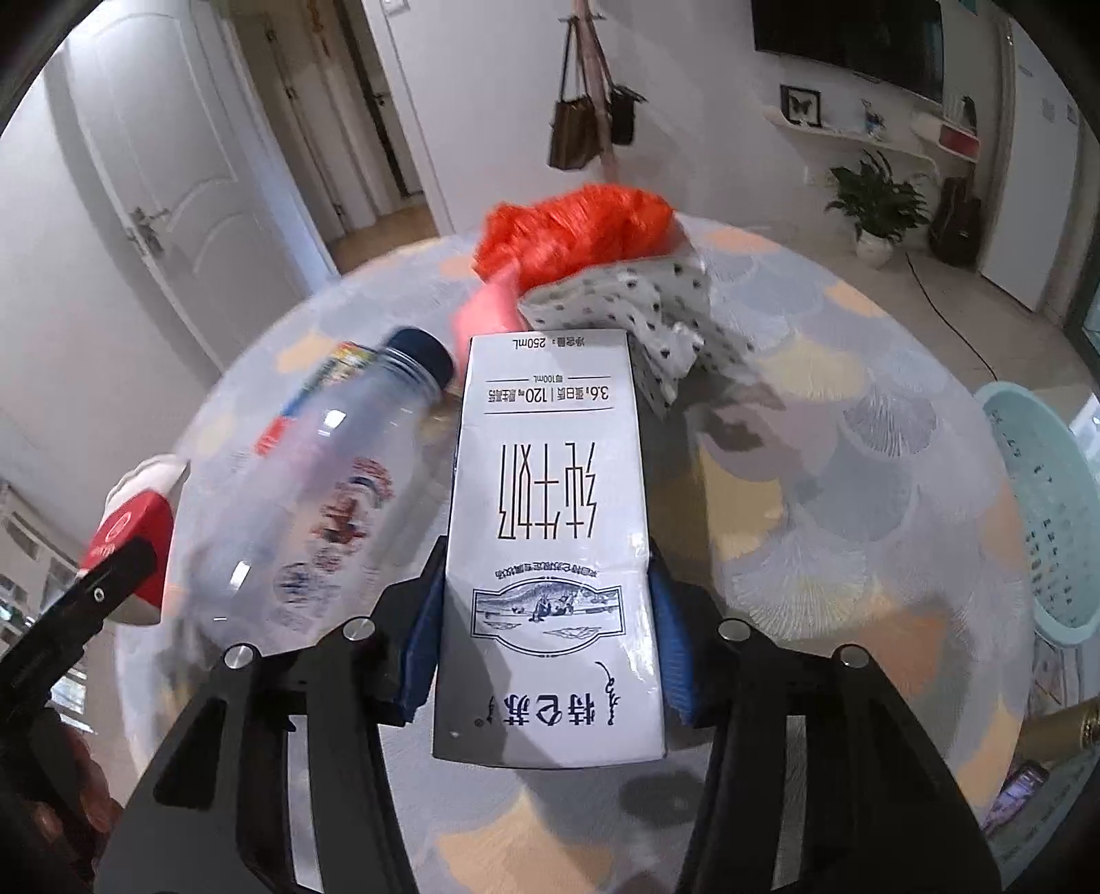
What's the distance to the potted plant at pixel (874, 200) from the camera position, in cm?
114.2 centimeters
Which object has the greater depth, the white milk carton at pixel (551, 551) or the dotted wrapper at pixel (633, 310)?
the dotted wrapper
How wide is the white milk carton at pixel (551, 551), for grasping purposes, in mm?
52 millimeters
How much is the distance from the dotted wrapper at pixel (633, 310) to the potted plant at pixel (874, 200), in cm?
193.3 centimeters
